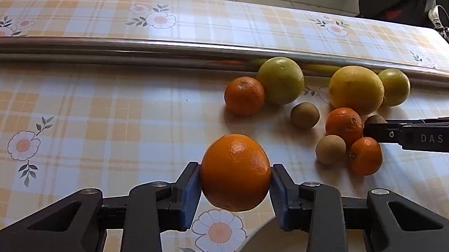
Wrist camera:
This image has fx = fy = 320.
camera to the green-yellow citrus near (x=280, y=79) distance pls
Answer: Approximately 30.2 cm.
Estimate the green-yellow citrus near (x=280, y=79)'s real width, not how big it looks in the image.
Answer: Approximately 4.2 cm.
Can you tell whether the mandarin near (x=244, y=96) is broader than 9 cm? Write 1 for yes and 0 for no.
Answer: 0
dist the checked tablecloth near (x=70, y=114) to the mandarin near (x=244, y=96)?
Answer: Approximately 16.1 cm.
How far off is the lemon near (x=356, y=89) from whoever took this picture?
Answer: Approximately 30.7 cm.
